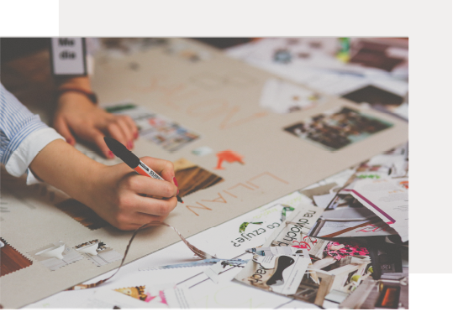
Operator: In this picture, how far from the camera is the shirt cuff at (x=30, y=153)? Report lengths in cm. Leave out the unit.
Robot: 82.8
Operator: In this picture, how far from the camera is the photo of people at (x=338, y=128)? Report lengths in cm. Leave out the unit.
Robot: 103.6
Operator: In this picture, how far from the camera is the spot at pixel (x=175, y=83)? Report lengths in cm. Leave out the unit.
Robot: 120.0
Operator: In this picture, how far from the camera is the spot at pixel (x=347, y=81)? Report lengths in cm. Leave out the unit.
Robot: 121.9
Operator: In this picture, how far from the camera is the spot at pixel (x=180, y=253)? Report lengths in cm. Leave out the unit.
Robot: 75.8
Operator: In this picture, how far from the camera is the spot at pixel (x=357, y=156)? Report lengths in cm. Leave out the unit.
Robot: 95.8
